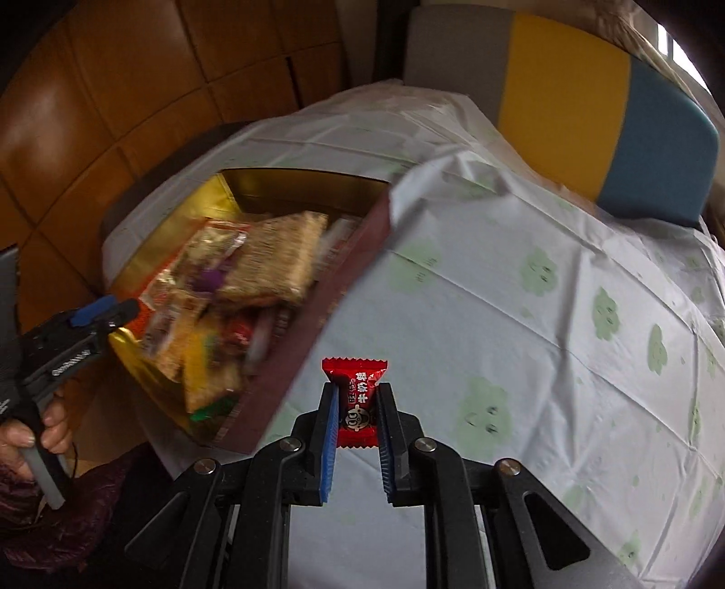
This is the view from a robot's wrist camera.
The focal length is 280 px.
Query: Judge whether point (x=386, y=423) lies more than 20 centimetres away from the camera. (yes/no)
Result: No.
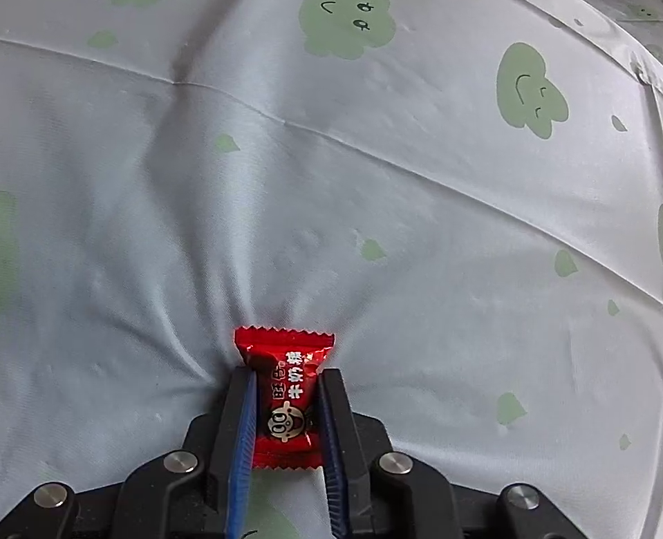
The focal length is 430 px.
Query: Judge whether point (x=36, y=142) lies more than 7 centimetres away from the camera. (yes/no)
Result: Yes.
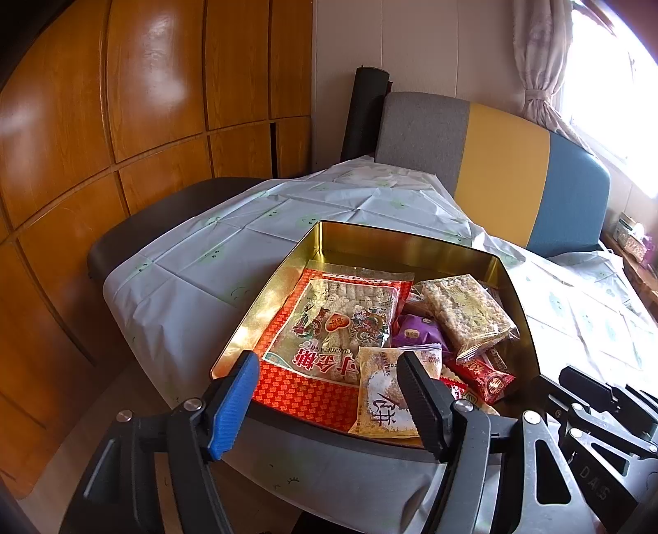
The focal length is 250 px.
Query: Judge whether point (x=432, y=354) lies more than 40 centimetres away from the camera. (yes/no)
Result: No.
